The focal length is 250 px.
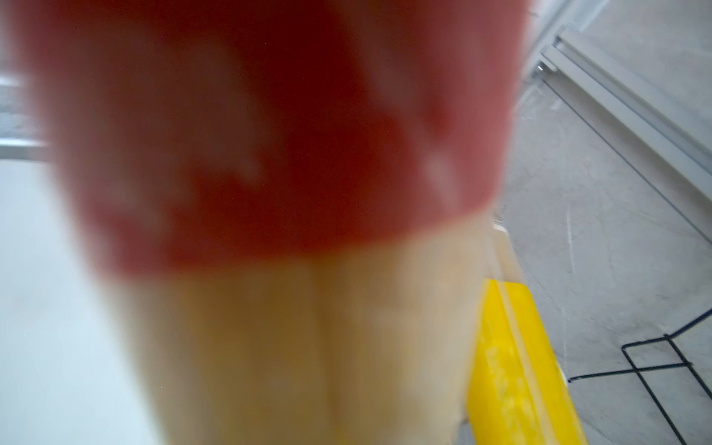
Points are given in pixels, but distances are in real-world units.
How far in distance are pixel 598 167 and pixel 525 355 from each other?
0.779 ft

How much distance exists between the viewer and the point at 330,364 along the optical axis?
0.110 metres

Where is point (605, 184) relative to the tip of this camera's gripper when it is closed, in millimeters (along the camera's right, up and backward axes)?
(286, 89, -174)

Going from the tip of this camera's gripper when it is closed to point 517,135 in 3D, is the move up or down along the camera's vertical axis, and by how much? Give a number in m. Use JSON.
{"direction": "up", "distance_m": 0.167}

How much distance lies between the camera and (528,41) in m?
0.293

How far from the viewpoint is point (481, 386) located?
0.510 ft

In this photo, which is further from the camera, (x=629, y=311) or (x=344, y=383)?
(x=629, y=311)

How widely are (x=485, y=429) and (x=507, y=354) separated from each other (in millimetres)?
44

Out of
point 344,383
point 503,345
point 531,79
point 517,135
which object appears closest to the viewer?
point 344,383

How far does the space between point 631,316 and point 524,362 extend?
19.8 centimetres

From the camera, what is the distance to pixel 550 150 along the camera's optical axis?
1.043ft

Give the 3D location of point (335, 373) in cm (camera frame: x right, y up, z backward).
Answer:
(-0.2, -4.5, -7.9)

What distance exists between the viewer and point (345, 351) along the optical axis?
0.362 feet

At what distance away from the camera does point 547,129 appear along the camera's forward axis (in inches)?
12.62

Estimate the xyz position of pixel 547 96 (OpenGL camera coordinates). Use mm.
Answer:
(264, 152, -319)

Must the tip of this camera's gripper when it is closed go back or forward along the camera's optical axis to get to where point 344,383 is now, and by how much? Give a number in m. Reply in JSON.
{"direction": "back", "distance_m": 0.020}

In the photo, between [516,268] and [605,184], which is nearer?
[516,268]

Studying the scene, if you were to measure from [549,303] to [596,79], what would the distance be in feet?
0.815

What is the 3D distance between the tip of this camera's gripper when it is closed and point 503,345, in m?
0.133

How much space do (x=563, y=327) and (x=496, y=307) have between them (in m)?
0.226

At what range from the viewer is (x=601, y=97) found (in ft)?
0.818

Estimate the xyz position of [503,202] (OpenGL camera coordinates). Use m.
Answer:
(0.248, 0.029, -0.381)

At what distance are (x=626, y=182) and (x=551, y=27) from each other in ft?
0.593

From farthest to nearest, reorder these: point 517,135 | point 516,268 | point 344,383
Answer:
point 517,135
point 516,268
point 344,383

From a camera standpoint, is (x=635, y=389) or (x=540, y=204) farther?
(x=540, y=204)

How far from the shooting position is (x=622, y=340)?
0.857 ft

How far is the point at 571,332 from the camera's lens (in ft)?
1.000
